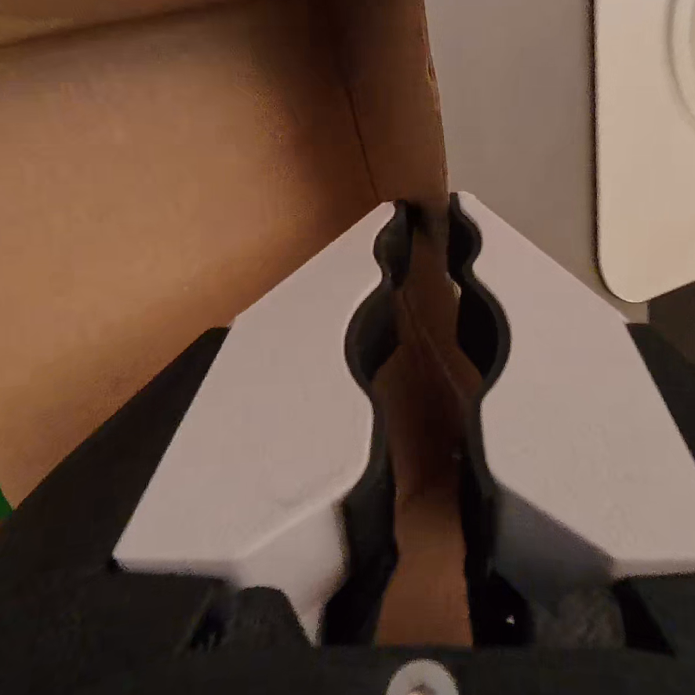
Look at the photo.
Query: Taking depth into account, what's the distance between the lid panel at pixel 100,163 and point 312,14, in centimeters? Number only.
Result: 5.4
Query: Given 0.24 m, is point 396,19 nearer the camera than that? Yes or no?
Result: yes
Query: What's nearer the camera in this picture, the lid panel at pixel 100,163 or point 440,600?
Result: lid panel at pixel 100,163
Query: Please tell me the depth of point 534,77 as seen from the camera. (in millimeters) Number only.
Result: 214
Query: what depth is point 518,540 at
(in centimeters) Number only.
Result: 7.1
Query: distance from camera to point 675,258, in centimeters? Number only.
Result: 27.6
